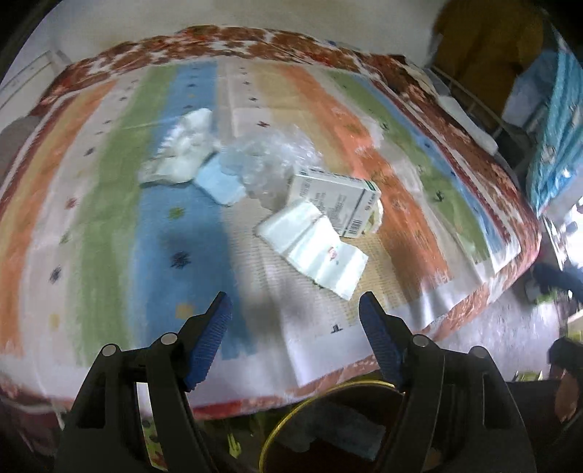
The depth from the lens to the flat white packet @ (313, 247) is 23.7 cm.
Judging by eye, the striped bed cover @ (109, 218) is 21.2 cm from the camera.
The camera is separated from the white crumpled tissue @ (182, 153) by 22.6 cm.
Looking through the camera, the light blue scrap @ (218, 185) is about 26.5 cm away.
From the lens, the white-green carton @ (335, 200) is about 23.1 cm away.
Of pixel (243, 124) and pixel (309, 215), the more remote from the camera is pixel (243, 124).
